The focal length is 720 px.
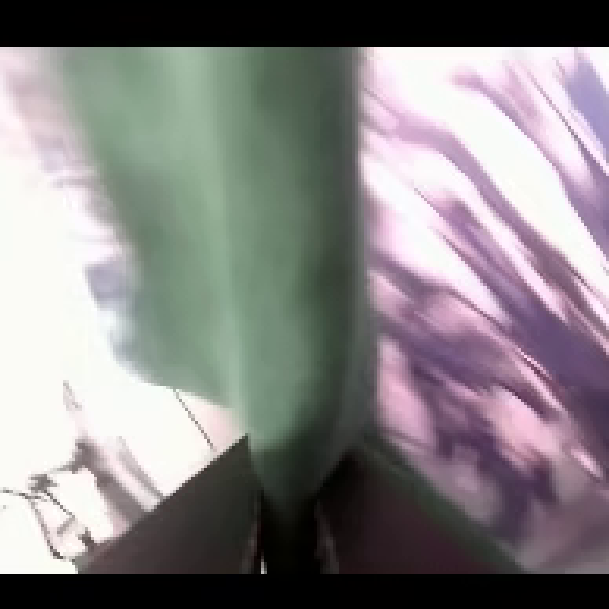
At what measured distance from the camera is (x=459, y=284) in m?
0.24

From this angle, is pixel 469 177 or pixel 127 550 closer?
pixel 127 550

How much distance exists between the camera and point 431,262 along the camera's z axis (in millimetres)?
245

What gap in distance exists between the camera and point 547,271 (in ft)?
0.67

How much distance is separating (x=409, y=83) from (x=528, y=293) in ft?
0.23

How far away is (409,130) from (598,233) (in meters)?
0.07

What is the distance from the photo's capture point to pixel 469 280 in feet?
0.77

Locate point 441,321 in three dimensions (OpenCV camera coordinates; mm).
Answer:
(48, 6, 255)

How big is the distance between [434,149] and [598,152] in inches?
2.20

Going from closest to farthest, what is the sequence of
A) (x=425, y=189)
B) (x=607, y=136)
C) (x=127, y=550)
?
(x=127, y=550)
(x=607, y=136)
(x=425, y=189)

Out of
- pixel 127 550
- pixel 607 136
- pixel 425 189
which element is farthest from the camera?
pixel 425 189

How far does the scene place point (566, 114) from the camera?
17.8 centimetres

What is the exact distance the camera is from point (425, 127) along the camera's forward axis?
0.728 feet

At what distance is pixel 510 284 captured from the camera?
0.22 meters

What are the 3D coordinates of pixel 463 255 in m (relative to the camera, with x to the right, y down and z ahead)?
(0.050, -0.015, 0.231)

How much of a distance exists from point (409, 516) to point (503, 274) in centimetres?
11.9

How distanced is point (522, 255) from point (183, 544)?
14.3 cm

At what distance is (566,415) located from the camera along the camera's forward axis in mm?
222

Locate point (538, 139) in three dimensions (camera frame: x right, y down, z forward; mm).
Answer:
(59, -41, 188)

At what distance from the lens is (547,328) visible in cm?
21.4

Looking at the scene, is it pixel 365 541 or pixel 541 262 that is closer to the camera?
pixel 365 541

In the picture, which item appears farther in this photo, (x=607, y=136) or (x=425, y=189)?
(x=425, y=189)
